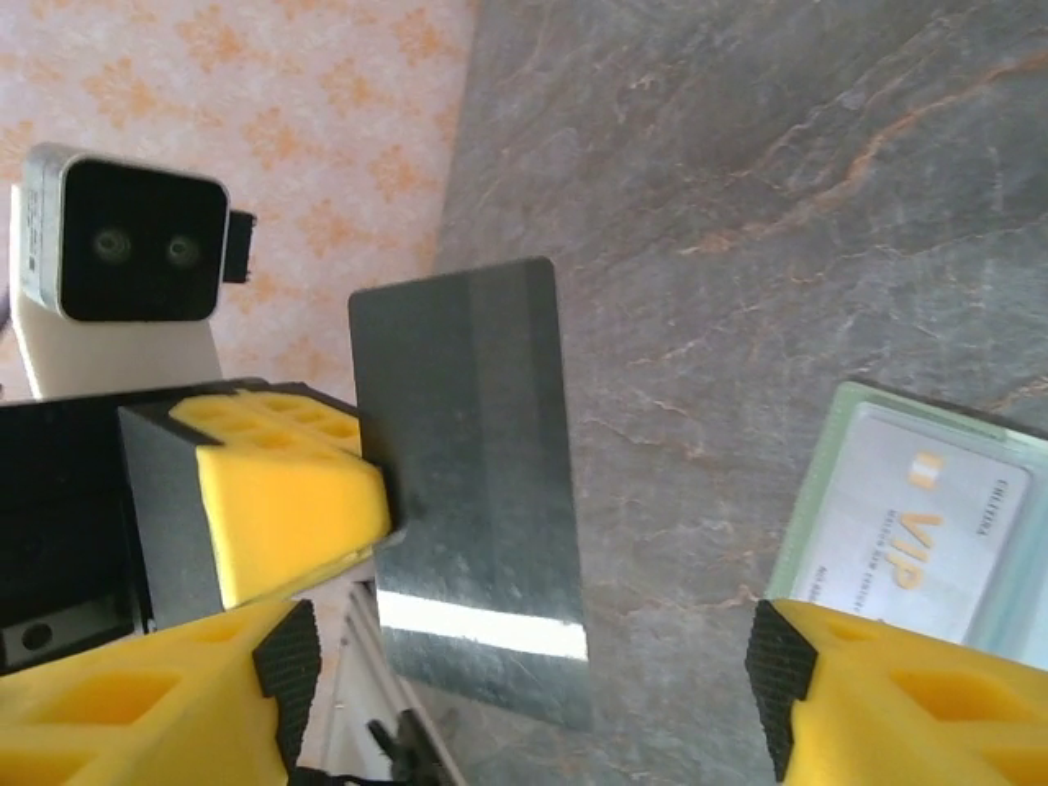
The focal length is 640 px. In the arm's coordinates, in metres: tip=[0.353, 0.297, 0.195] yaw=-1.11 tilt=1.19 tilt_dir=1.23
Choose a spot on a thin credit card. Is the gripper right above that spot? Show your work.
Thin credit card: pixel (919, 511)
Going straight down, the gripper lands: right of the picture
Offset right in the picture ≈ -0.034 m
Offset up in the picture ≈ 0.026 m
Picture right, in the arm's axes = (cos(yaw), sin(yaw)) = (cos(-1.11), sin(-1.11)) = (0.445, -0.896)
Picture up, in the arm's axes = (-sin(yaw), cos(yaw)) = (0.896, 0.445)
Move = offset right · picture right + offset up · picture up = -0.034 · (0.445, -0.896) + 0.026 · (0.896, 0.445) = (0.008, 0.042) m
New position = tip + move = (0.353, 0.297) + (0.008, 0.042) = (0.361, 0.339) m
Distance to move = √(0.008² + 0.042²) = 0.043 m
Lined up (within 0.02 m)? 0.043 ≥ 0.02, so no
